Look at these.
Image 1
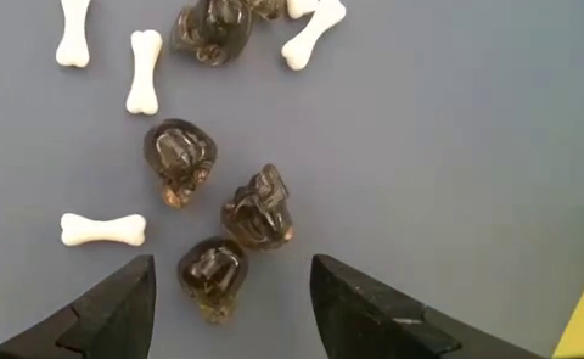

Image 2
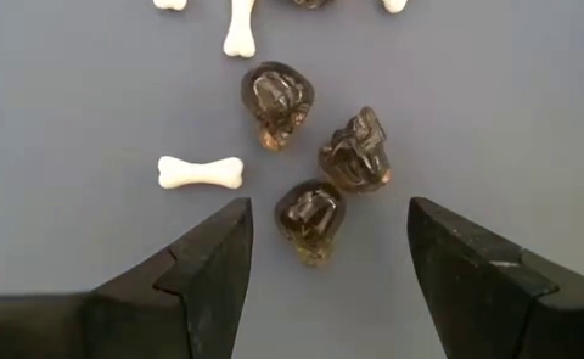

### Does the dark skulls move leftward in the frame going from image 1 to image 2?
no

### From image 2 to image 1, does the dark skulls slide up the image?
no

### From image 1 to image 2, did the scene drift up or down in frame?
up

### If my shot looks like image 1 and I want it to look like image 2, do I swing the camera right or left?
left

